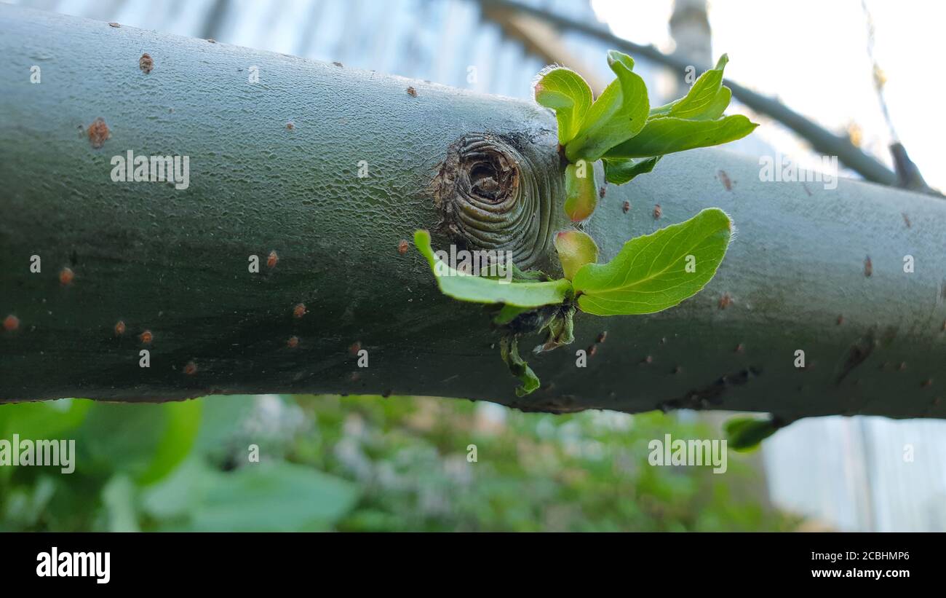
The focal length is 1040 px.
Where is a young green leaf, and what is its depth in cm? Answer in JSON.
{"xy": [656, 266], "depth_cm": 14.7}
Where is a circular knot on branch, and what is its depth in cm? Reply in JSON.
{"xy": [495, 198], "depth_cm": 15.7}
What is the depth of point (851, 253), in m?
0.197
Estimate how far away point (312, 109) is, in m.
0.154
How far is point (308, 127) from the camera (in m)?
0.152
